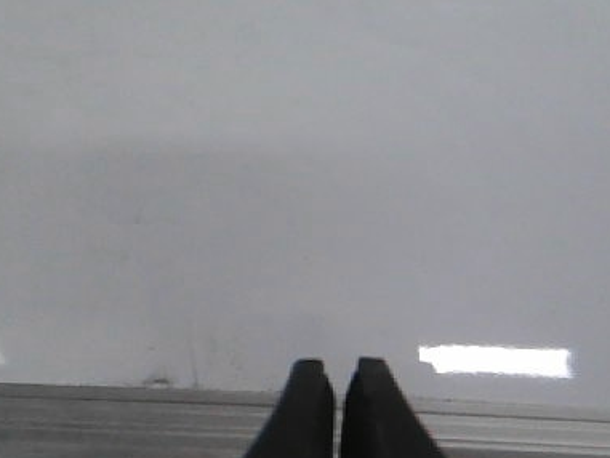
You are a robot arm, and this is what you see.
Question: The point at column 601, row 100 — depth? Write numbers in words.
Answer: one hundred seventy-three millimetres

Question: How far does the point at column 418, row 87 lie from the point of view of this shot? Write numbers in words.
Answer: one hundred seventy-five millimetres

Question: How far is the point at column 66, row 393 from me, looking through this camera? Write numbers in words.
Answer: one hundred seventy-four millimetres

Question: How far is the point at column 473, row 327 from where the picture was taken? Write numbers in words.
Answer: one hundred sixty-six millimetres

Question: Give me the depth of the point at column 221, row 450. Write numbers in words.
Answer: one hundred sixty-seven millimetres

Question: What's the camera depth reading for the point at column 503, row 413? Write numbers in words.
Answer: one hundred sixty-four millimetres

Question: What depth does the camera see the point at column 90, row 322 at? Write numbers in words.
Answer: one hundred seventy-four millimetres

